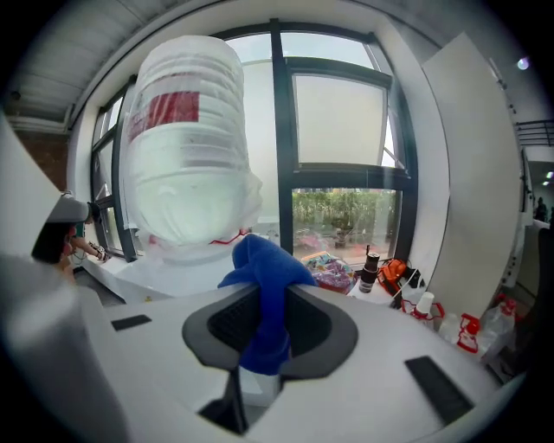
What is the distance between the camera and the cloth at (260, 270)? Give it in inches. It's about 3.8 in away.
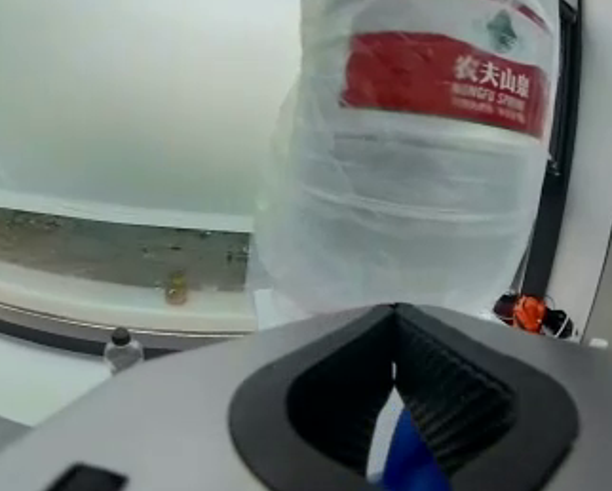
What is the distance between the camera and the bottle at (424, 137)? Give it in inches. It's about 6.2 in away.
